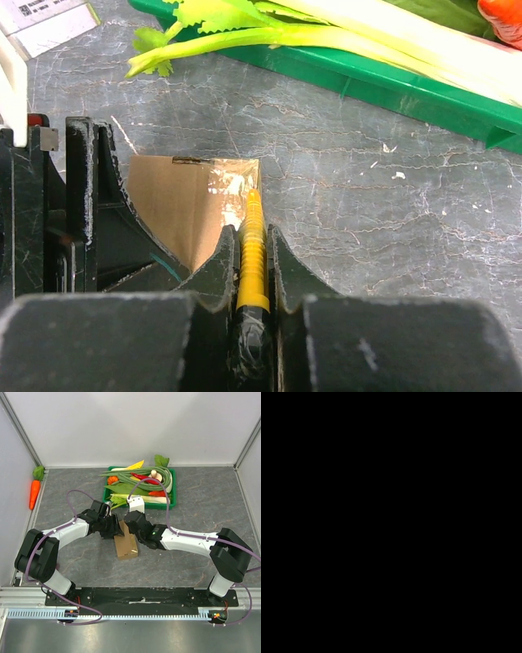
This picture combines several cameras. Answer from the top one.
From this vantage point, how far off is the point at 468,54? Reply in plain English. -> Around 20.8 centimeters.
Which object, the knife at 252,212 or the point at 324,136, has more distance to the camera? Reply in plain English. -> My answer is the point at 324,136.
Is the carton at 183,200 or is the point at 262,309 the farther one from the camera? Reply in plain English. -> I think the carton at 183,200.
Which of the point at 108,41 and the point at 93,333 is at the front, depth-wise? Reply in plain English. -> The closer one is the point at 93,333.
